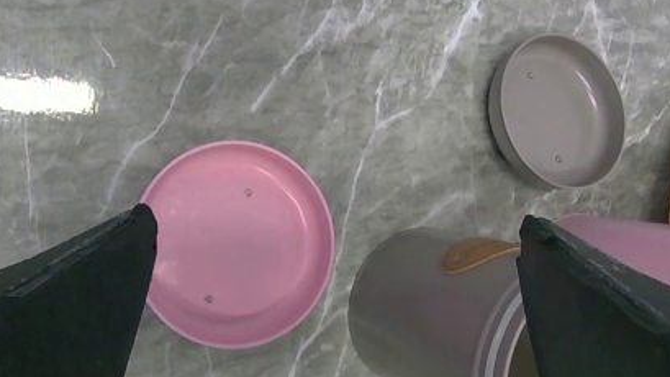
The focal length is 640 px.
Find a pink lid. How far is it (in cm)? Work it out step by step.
Location: (243, 266)
Endpoints: (234, 141), (244, 345)
Size in pixels = √((244 − 234)² + (345 − 141)²) = 204 px
Actual size ≈ 11.3 cm
Depth = focal length × actual size / size in pixels = 640 × 11.3 / 204 = 35.5 cm
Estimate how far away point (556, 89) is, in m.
0.472
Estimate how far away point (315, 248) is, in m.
0.381
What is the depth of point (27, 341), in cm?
9.4
